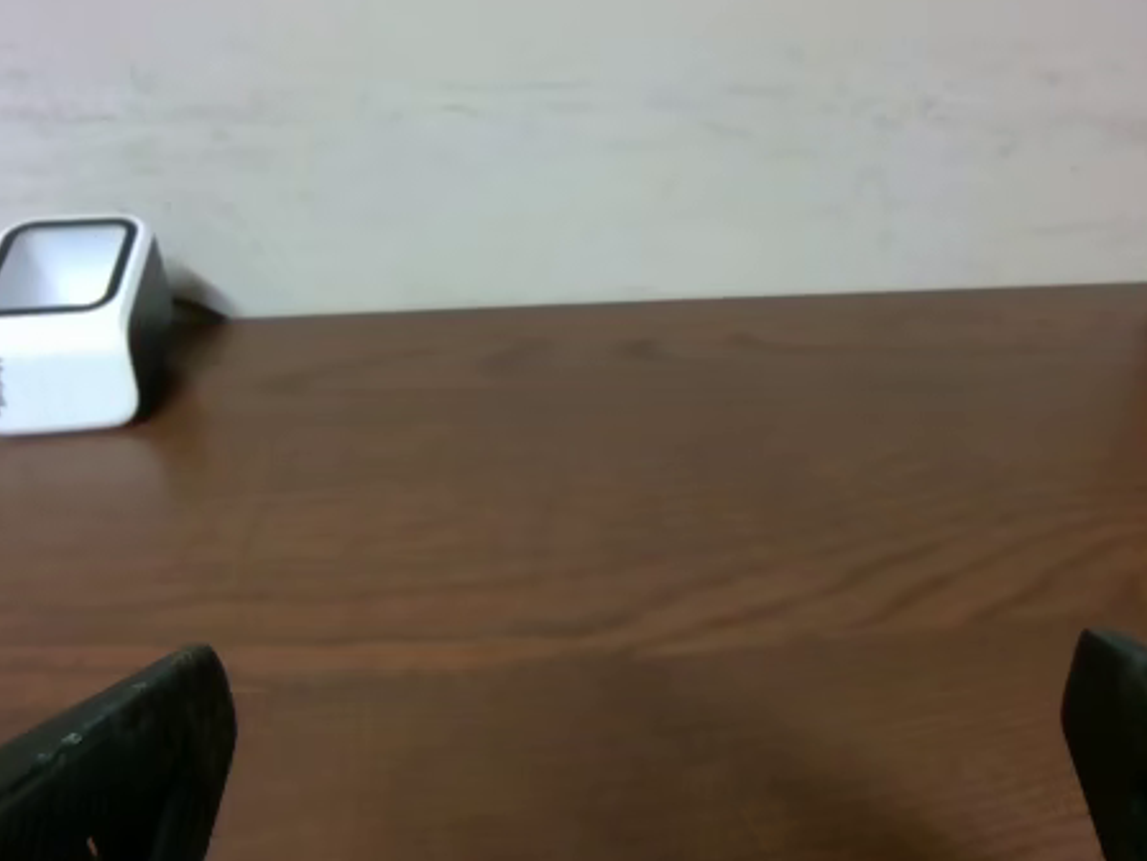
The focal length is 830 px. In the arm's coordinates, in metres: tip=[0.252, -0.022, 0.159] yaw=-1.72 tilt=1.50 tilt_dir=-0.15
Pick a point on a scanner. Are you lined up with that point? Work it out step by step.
Scanner: pixel (57, 328)
Where the gripper would land, going straight down: below the picture
Gap right in the picture ≈ -0.294 m
Gap up in the picture ≈ 0.316 m
Picture right, in the arm's axes = (cos(yaw), sin(yaw)) = (cos(-1.72), sin(-1.72)) = (-0.149, -0.989)
Picture up, in the arm's axes = (-sin(yaw), cos(yaw)) = (0.989, -0.149)
Move = gap right × picture right + gap up × picture up = -0.294 × (-0.149, -0.989) + 0.316 × (0.989, -0.149) = (0.356, 0.244) m
Target = tip + move = (0.252, -0.022) + (0.356, 0.244) = (0.608, 0.222) m
Length of the move = √(0.356² + 0.244²) = 0.432 m
Lined up (within 0.02 m)? 0.432 ≥ 0.02, so no
